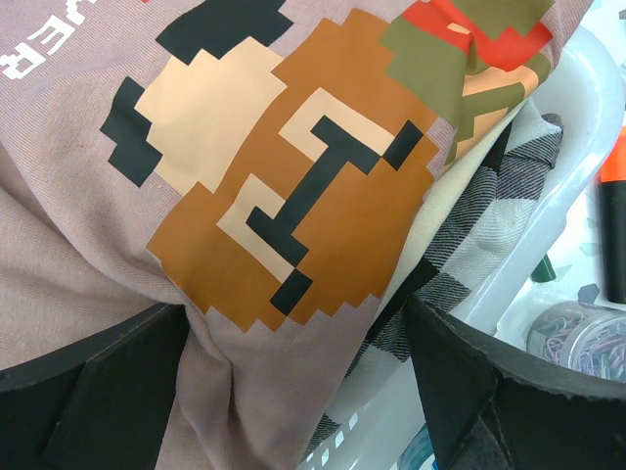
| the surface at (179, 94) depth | 11.7cm |
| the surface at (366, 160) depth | 10.9cm |
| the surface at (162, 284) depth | 12.0cm |
